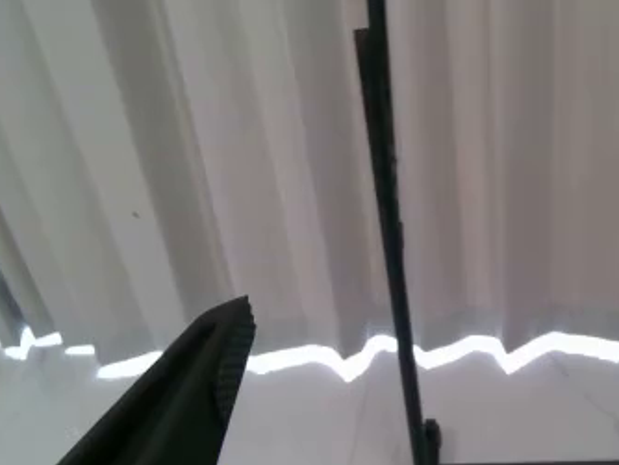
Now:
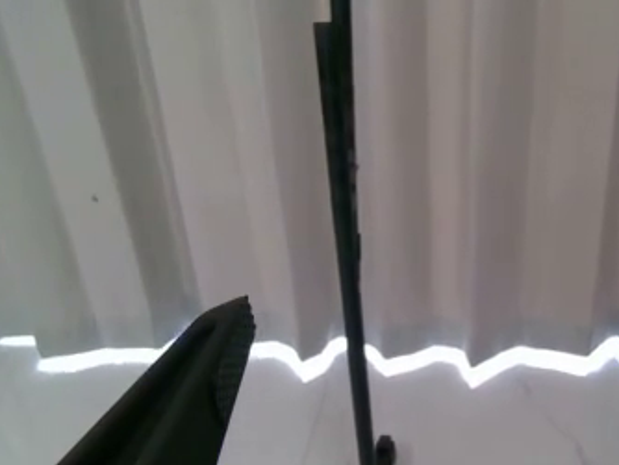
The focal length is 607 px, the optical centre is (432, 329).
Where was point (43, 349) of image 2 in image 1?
[101, 357]
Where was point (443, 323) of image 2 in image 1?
[478, 313]
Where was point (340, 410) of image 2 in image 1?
[385, 399]
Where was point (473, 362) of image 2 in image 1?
[508, 349]
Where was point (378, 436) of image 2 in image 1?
[425, 420]
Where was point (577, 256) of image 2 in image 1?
[604, 240]
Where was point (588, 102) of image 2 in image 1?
[608, 90]
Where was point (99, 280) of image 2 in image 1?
[150, 290]
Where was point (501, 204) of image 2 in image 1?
[528, 194]
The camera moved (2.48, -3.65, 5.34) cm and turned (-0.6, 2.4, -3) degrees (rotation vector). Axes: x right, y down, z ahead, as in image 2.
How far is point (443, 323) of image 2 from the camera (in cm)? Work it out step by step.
In image 1: (478, 313)
Lens distortion: small
Corrected for the turn = (478, 313) rotated by (0.6, -2.4, 3) degrees = (453, 308)
Shift in y = 308 - 323 = -15 px
Pixels from centre = 308 - 329 = -21 px
Depth = (focal length * move down - pixels from centre * move ahead) / shift = (607 * (-3.65) - (-21) * 5.34) / (-15) = (-2215.55 - (-112.14)) / (-15) = -2103.41 / (-15) = 140.2 cm
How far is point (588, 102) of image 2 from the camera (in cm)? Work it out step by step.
In image 1: (608, 90)
Lens distortion: small
Corrected for the turn = (608, 90) rotated by (0.6, -2.4, 3) degrees = (594, 94)
Shift in y = 94 - 102 = -8 px, too small to triangulate
Estimated depth ~ 113.4 cm
